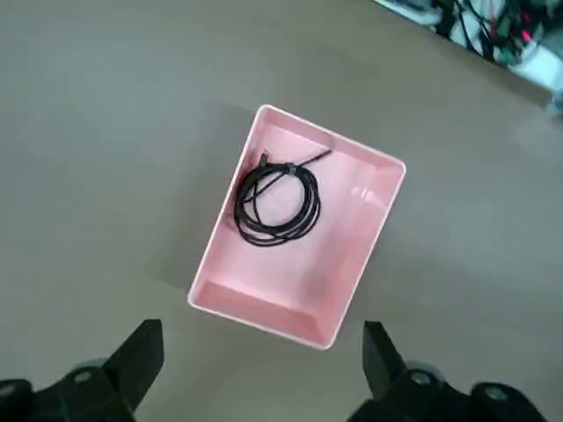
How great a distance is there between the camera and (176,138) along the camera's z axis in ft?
1.907

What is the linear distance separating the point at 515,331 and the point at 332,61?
0.647 m

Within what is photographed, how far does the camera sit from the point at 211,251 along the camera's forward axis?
0.568m

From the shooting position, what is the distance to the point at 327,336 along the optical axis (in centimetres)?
57.7

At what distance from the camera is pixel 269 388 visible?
2.177 feet

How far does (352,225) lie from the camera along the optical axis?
63.1cm

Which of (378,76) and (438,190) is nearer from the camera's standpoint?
(378,76)

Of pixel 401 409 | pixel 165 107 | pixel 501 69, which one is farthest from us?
pixel 501 69

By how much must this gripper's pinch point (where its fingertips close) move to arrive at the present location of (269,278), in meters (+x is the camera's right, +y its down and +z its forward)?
(-0.017, 0.065, 0.477)

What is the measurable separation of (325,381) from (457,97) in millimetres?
593

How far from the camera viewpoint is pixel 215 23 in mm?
560

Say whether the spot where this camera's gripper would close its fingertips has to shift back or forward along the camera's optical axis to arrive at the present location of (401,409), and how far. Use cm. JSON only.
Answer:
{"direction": "back", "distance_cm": 7.7}

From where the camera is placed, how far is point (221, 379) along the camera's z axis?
652mm

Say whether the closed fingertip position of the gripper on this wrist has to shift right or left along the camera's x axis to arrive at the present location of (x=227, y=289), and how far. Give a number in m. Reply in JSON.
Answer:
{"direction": "left", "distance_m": 0.092}

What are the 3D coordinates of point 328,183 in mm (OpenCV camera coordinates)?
(82, -59, 616)

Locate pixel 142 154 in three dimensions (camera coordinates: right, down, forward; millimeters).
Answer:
(-239, -105, 580)

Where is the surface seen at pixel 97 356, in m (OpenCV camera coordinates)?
(-0.343, 0.260, 0.625)

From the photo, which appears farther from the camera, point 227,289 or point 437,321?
point 437,321

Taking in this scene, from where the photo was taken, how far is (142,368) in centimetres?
12.1

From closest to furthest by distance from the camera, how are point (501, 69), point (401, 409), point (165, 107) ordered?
point (401, 409)
point (165, 107)
point (501, 69)

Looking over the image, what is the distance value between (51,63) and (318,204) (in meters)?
0.496

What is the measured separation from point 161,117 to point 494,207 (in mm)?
634

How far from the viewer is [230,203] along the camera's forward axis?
581 millimetres

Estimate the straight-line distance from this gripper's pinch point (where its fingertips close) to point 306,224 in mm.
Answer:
458

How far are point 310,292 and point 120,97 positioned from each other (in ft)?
1.566

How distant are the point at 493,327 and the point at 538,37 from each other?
0.541 m

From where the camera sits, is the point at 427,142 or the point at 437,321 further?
the point at 437,321
